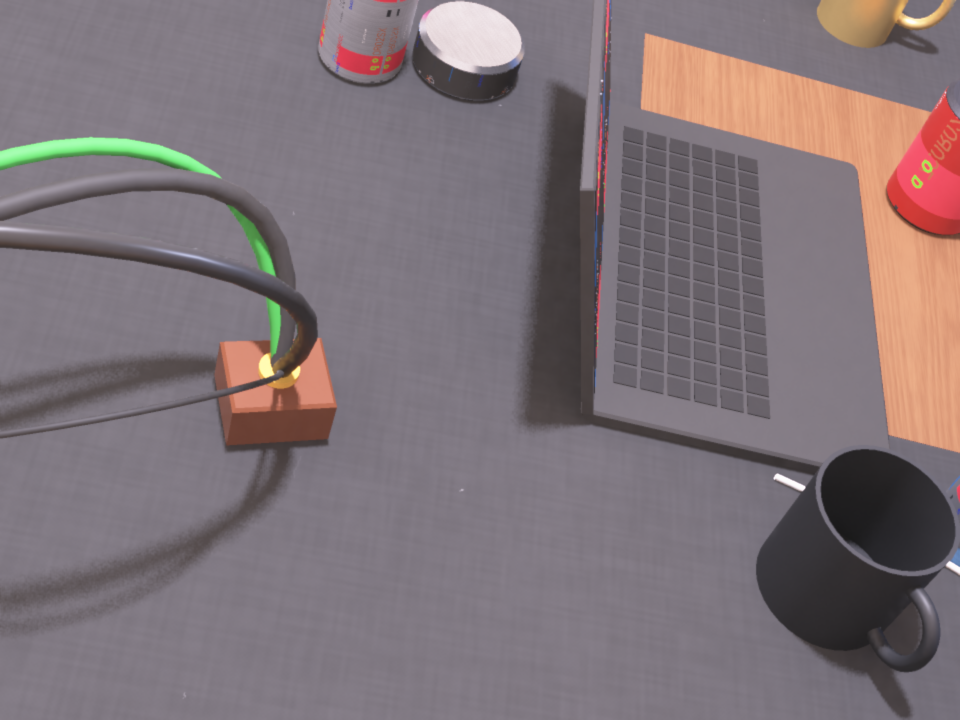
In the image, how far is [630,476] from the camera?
934mm

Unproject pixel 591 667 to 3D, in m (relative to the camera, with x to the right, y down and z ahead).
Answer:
(0.065, 0.179, 0.839)

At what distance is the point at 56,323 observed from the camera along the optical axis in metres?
0.899

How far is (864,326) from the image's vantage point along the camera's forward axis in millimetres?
1059

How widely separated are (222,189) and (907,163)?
60.2 centimetres

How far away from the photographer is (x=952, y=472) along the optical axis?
3.298 ft

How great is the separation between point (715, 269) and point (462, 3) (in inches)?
11.78

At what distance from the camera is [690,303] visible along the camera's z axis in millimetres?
1029

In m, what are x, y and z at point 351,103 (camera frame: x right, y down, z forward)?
(-0.097, -0.194, 1.093)

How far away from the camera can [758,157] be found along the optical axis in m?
1.152

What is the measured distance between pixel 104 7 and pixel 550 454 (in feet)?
1.618

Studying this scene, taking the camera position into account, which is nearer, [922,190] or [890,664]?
[890,664]

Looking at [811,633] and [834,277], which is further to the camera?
[834,277]

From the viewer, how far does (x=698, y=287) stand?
1.040 metres

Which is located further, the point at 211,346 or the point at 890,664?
the point at 211,346

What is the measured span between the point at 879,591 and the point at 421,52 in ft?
1.782

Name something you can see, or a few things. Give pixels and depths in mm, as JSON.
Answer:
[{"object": "mug", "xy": [878, 527], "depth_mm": 919}, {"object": "can", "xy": [468, 51], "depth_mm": 1110}]

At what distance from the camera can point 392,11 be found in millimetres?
1056
